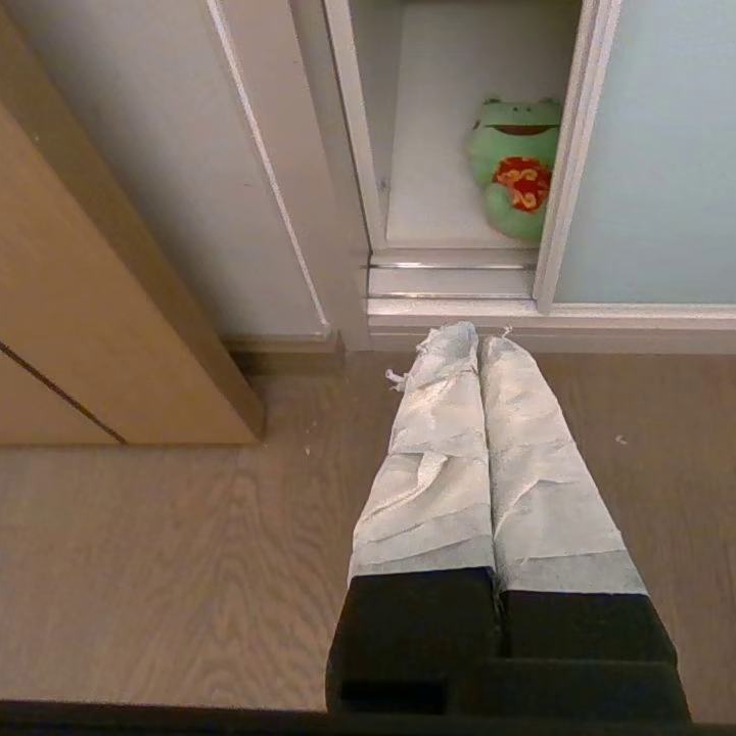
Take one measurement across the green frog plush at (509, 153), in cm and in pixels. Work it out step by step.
Actual size ≈ 15.5 cm
Edge pixels: (497, 230), (518, 102)
Size in pixels = √((518 - 497)² + (230 - 102)²) = 130 px
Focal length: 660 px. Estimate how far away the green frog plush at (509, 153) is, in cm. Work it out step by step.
Distance = focal length × actual size / size in pixels = 660 × 15.5 / 130 = 78.7 cm
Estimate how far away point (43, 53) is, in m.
0.418
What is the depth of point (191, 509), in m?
0.758
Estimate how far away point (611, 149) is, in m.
0.539
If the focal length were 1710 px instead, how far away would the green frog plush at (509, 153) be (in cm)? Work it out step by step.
Distance = focal length × actual size / size in pixels = 1710 × 15.5 / 130 = 203.9 cm
